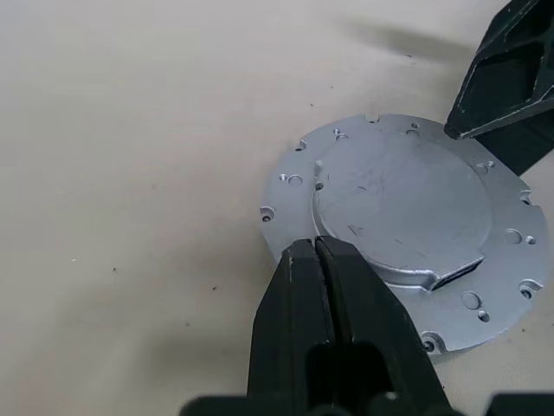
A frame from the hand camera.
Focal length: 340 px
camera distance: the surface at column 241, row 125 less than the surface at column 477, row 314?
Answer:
No.
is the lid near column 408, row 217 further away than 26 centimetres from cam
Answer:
No.
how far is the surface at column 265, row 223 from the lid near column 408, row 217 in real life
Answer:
Approx. 4.9 centimetres.
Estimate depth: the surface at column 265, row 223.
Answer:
Approx. 12.1 centimetres.
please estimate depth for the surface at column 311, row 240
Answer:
Approx. 10.8 centimetres.
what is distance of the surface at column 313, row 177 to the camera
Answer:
Approx. 13.2 centimetres.
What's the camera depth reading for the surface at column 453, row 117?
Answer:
Approx. 13.3 centimetres.
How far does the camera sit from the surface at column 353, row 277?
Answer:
Approx. 7.4 centimetres.
